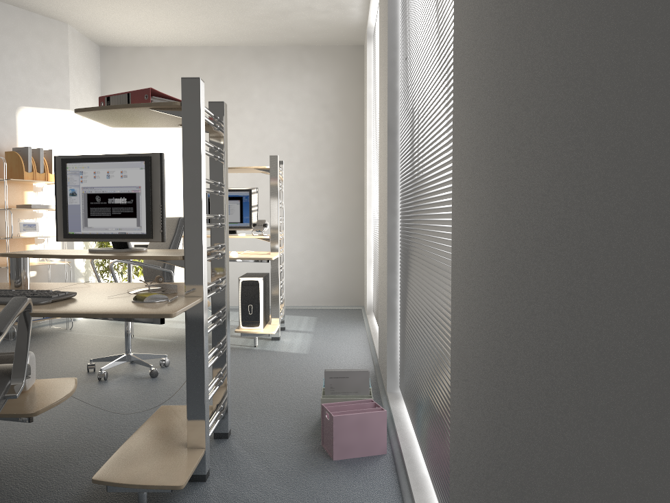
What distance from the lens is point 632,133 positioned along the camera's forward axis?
523mm

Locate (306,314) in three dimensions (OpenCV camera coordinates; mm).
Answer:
(-305, 683, 6583)

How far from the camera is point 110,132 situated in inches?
274

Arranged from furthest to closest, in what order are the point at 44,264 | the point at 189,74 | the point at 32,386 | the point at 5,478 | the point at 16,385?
1. the point at 189,74
2. the point at 44,264
3. the point at 32,386
4. the point at 5,478
5. the point at 16,385

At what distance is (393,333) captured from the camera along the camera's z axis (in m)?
3.42

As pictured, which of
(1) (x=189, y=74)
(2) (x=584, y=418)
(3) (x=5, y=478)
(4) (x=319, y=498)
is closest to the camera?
(2) (x=584, y=418)

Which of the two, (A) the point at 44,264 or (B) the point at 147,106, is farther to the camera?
(A) the point at 44,264

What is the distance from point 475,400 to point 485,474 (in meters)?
0.14

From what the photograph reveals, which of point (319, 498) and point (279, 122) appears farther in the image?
point (279, 122)

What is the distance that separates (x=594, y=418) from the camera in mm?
601

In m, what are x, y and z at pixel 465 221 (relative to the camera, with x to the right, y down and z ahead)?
(0.26, -0.06, 1.23)

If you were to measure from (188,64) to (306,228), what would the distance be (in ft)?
7.52

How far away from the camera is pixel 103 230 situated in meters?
2.62

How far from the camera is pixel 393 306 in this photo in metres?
3.41

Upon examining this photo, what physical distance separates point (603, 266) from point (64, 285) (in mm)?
2653

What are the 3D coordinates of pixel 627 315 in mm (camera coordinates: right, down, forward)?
(256, 56, 532)

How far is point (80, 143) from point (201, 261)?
475 centimetres

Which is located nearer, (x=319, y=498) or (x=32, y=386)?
(x=319, y=498)

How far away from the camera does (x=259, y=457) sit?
263cm

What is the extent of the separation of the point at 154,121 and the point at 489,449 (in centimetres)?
214

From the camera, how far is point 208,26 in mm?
6198

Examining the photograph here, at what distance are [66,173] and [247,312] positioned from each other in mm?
2462

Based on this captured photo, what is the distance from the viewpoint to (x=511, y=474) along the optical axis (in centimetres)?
90
